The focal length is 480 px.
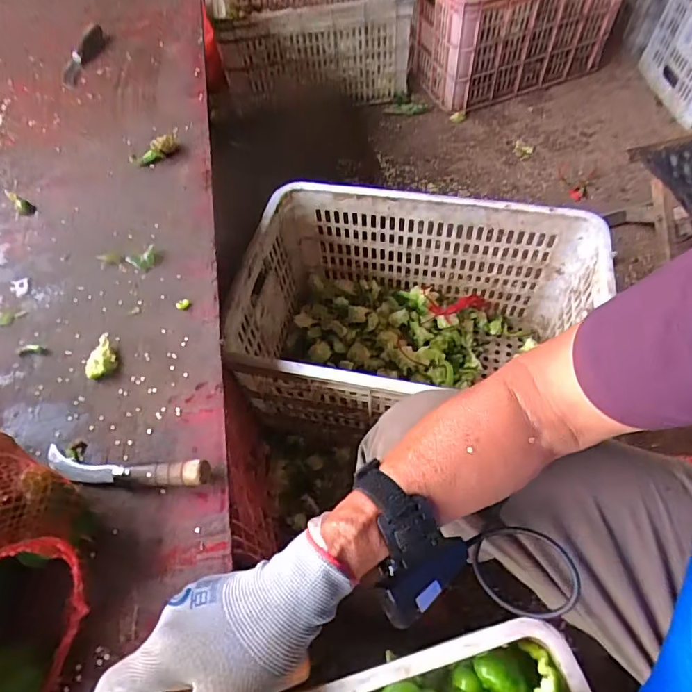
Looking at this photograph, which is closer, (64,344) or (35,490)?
(35,490)

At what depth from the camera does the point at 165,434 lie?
0.520 metres

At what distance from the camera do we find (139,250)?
67.6 centimetres

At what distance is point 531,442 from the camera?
1.137 ft

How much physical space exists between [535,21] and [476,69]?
0.185 metres

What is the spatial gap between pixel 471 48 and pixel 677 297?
1141 mm

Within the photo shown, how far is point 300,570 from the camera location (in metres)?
0.291

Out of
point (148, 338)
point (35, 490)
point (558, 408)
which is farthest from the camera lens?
point (148, 338)

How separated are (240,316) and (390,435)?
36.7cm

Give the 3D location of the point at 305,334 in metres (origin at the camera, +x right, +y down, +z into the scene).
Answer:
(-0.078, -0.022, 0.923)

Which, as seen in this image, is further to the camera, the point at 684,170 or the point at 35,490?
the point at 684,170

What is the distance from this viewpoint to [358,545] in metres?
0.301

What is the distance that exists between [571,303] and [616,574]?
19.45 inches

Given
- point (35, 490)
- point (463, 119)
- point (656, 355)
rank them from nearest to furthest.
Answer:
point (656, 355)
point (35, 490)
point (463, 119)

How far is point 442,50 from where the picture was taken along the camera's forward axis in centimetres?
122.3

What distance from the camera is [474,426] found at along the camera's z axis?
0.340 metres

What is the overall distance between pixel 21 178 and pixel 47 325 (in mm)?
316

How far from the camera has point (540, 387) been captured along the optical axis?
33.8cm

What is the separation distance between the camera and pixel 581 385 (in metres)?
0.314

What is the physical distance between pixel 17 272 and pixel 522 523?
70.2 cm

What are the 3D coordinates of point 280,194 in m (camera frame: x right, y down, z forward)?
(-0.106, -0.246, 0.782)

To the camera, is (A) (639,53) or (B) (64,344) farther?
(A) (639,53)

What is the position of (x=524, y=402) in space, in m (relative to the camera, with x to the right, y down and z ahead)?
(0.127, 0.040, 0.343)
